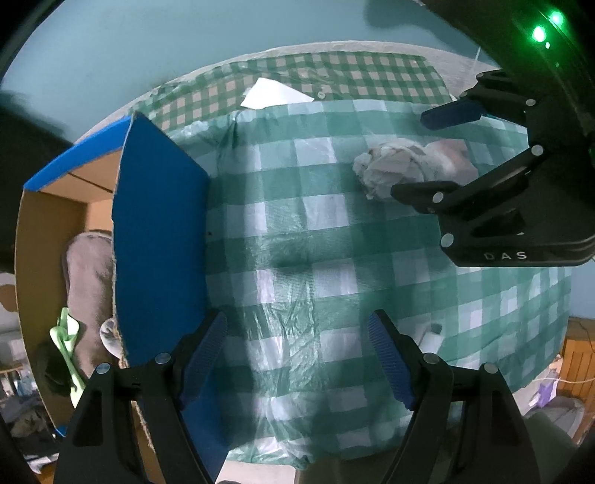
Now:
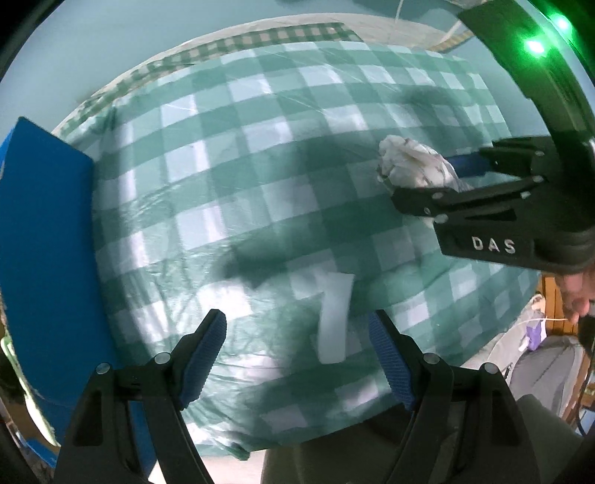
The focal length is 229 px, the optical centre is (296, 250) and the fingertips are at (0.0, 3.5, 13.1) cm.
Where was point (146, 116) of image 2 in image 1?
[276, 146]
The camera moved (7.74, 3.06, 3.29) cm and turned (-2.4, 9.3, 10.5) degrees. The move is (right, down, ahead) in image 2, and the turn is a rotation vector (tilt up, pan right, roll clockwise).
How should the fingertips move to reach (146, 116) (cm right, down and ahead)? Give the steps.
In image 1: (276, 146)
Lens distortion: too large to triangulate
Depth ≈ 15.7 cm
Right of the camera ≈ -14.5 cm
Down from the camera ≈ -13.0 cm
From the fingertips = (right, down, depth) − fingertips = (-14.5, -13.0, 15.7) − (0.0, 3.5, 13.1) = (-14.5, -16.5, 2.6) cm
Between the fingers? no
